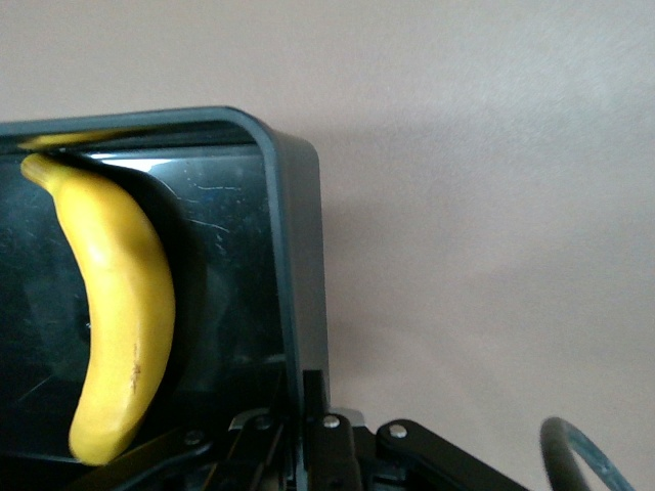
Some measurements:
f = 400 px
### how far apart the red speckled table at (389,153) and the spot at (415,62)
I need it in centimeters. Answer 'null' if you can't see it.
null

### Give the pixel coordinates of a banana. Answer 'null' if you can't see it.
(118,307)

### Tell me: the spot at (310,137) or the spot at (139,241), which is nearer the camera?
The spot at (139,241)

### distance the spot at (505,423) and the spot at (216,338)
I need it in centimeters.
19 cm

